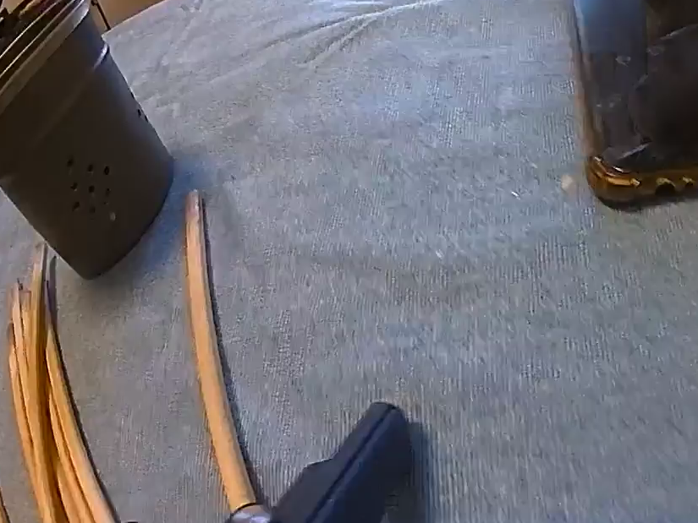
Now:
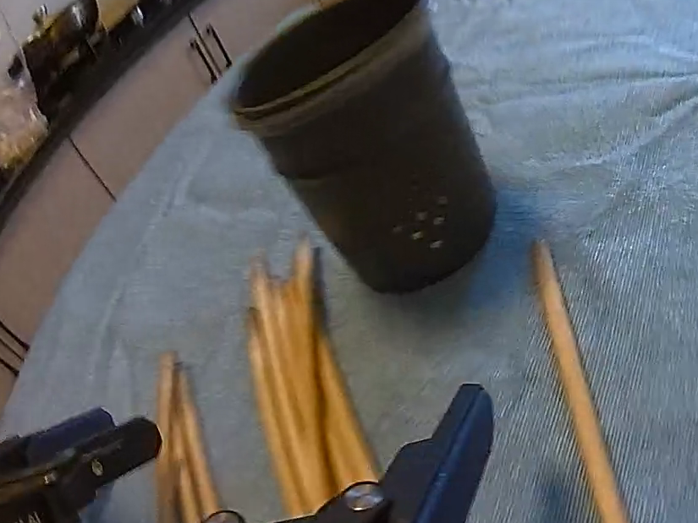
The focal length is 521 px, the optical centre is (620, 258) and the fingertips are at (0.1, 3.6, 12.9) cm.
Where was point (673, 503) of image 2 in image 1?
[277, 410]
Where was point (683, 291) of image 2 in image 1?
[299, 204]
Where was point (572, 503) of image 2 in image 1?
[199, 426]
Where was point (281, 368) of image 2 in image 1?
[25, 370]
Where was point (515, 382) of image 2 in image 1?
[165, 323]
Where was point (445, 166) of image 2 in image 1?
[105, 138]
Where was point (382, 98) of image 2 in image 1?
[39, 88]
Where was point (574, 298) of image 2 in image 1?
[215, 236]
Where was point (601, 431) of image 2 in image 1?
[219, 349]
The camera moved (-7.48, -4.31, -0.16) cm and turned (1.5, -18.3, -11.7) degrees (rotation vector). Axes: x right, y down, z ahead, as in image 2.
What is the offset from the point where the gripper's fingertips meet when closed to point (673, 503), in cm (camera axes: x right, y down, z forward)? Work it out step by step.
In image 1: (277, 410)
Lens distortion: too large to triangulate
Depth by eye ≈ 13.9 cm
Right of the camera ≈ 1.5 cm
Down from the camera ≈ 7.2 cm
From the fingertips = (right, down, depth) - fingertips = (1.5, 7.2, 13.9) - (0.1, 3.6, 12.9) = (1.4, 3.6, 1.0) cm
Between the fingers? no
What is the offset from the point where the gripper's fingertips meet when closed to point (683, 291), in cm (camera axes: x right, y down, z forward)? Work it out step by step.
In image 1: (299, 204)
Lens distortion: too large to triangulate
Depth by eye ≈ 18.5 cm
Right of the camera = (x - centre x) · depth / focal length = (683 - 620) · 18.5 / 521 = 2.2 cm
Down from the camera = (y - centre y) · depth / focal length = (291 - 258) · 18.5 / 521 = 1.2 cm
From the fingertips = (right, down, depth) - fingertips = (2.2, 1.2, 18.5) - (0.1, 3.6, 12.9) = (2.1, -2.4, 5.6) cm
Between the fingers? no
